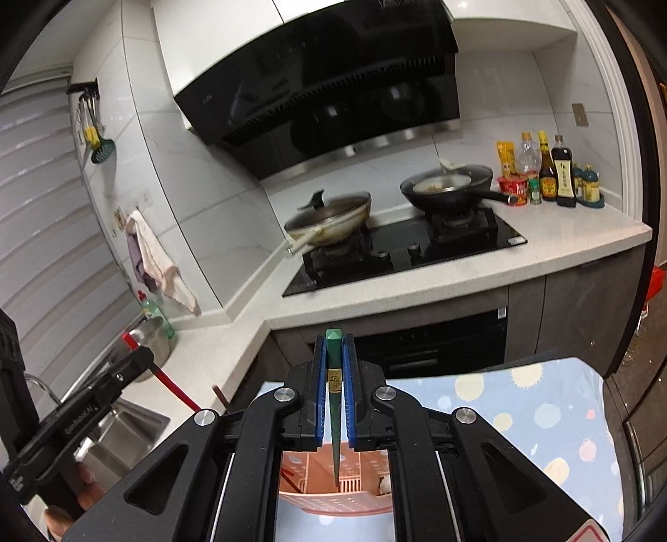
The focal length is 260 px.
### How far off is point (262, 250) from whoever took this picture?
1.047 m

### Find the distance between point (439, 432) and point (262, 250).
1.054 m

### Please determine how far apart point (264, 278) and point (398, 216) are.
0.612 m

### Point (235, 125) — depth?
0.712 m

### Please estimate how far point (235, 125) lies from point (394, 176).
0.662 m

